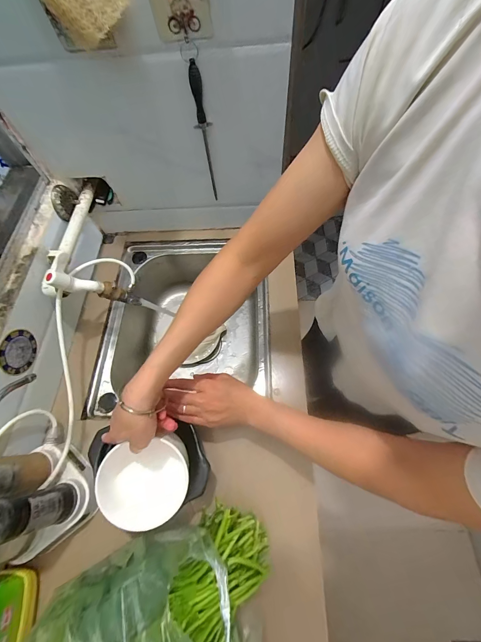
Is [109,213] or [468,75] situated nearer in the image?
[468,75]

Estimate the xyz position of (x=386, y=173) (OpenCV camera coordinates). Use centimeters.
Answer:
(11.4, -11.6, 20.6)

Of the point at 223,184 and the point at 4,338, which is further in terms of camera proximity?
the point at 223,184

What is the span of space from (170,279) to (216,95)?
481 mm

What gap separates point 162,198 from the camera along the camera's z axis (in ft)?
2.044

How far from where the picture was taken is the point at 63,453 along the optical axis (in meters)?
0.491

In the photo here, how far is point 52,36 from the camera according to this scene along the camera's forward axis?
0.382 metres

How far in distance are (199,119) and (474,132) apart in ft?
1.392

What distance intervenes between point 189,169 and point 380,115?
44.9cm

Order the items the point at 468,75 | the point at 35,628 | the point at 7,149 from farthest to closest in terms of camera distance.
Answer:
1. the point at 7,149
2. the point at 35,628
3. the point at 468,75

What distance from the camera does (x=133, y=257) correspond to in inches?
28.37

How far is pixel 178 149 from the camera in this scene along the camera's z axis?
500 mm

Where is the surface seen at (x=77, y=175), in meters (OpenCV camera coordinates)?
(-0.348, -0.313, 0.567)

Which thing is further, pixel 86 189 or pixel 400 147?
pixel 86 189

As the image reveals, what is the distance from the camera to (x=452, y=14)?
14.5 cm

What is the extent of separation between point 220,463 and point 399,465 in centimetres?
31.9

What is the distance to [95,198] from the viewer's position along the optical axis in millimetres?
623

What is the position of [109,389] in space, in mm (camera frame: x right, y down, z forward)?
(-279, 140, 608)

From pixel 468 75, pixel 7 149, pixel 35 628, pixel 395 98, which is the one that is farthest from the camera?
pixel 7 149

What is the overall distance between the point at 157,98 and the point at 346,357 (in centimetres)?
50.4

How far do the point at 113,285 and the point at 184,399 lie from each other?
24.7 cm

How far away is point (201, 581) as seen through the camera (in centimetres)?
38.2

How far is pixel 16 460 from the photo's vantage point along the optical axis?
431 millimetres
